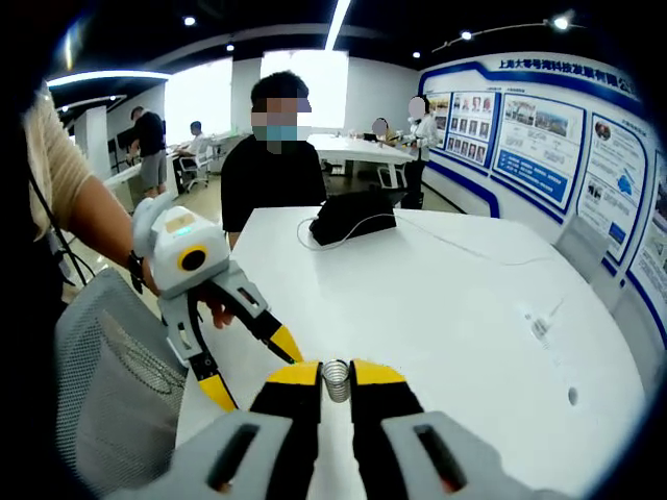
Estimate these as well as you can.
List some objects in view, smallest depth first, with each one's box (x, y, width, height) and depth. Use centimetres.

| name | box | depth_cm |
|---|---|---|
| white desk | [307, 134, 109, 54] | 190.4 |
| white office chair | [377, 165, 30, 24] | 207.7 |
| blue white poster board | [444, 92, 51, 75] | 225.8 |
| blue white poster board | [426, 93, 25, 56] | 280.9 |
| white office chair | [178, 140, 36, 52] | 295.2 |
| white desk | [170, 130, 69, 20] | 317.0 |

